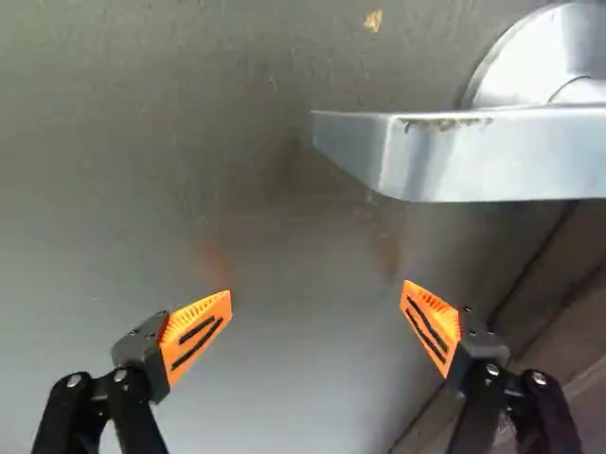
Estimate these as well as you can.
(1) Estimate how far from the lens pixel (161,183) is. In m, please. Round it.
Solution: 0.13 m
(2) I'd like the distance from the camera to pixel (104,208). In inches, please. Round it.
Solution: 5 in
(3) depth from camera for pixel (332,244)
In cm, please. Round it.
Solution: 16 cm
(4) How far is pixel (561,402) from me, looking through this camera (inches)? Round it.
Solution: 3 in
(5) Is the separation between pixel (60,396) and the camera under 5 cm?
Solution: no
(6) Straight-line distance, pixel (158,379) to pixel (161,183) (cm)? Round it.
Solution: 10 cm
